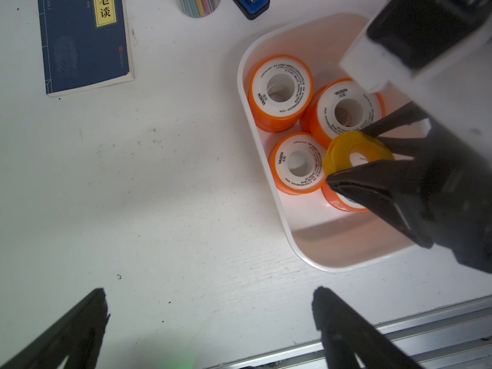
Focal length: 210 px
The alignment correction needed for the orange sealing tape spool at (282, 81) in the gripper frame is 7.7 cm to the right and 7.7 cm up.
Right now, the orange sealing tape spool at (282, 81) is 22.9 cm from the gripper tips.
